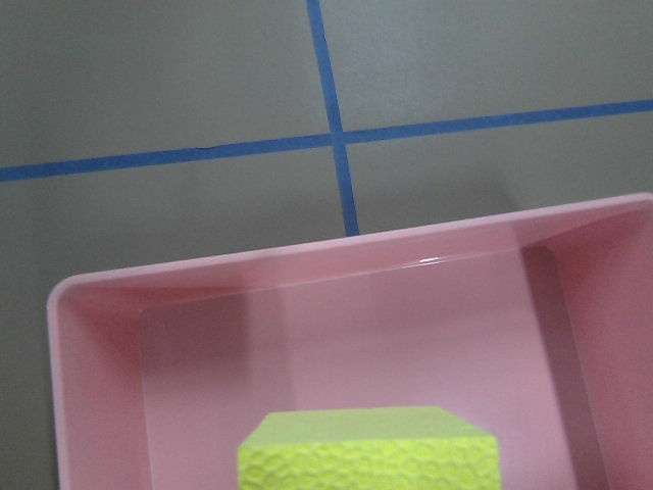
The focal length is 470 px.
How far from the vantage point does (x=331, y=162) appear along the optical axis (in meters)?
0.356

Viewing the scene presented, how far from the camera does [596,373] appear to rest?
0.333 meters

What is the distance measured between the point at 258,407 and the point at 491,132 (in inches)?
10.64

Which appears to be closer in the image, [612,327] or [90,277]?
[90,277]

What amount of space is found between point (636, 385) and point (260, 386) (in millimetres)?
242

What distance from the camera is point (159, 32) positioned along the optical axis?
360 millimetres

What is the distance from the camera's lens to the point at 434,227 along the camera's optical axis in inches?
9.73

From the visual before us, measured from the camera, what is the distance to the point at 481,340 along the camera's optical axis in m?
0.340

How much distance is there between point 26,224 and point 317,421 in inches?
11.27

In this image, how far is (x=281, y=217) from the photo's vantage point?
34.6cm

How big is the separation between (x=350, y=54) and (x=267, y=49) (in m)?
0.064

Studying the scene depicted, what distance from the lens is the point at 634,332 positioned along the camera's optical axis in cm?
29.5

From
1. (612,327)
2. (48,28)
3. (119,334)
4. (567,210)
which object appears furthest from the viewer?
(48,28)

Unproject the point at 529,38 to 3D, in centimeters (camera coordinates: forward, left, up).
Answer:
(39.0, -16.7, 17.2)

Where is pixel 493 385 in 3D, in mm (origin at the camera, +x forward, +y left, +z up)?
(335, -118, -98)

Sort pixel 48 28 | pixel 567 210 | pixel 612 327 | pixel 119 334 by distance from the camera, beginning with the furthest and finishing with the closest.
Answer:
1. pixel 48 28
2. pixel 612 327
3. pixel 119 334
4. pixel 567 210

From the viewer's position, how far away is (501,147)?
1.217 ft

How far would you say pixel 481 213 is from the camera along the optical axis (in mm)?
360

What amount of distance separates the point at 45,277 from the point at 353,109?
251 millimetres

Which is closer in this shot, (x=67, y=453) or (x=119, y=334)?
(x=67, y=453)

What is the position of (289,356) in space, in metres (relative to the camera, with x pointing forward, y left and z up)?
(0.326, 0.026, -0.076)

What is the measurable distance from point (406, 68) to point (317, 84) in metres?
0.072

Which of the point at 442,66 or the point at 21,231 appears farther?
the point at 442,66
